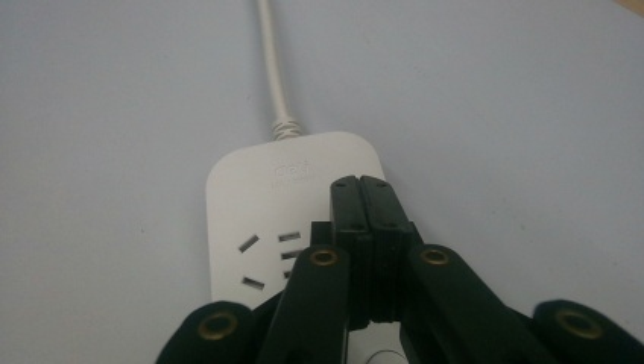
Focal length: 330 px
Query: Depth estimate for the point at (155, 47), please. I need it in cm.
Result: about 19.5 cm
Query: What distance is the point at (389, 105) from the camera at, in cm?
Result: about 17.5 cm
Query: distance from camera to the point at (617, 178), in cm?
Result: about 15.5 cm
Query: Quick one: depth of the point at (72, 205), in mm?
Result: about 155 mm
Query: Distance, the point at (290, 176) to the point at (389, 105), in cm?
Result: about 7.9 cm
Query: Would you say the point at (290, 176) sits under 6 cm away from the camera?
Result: no
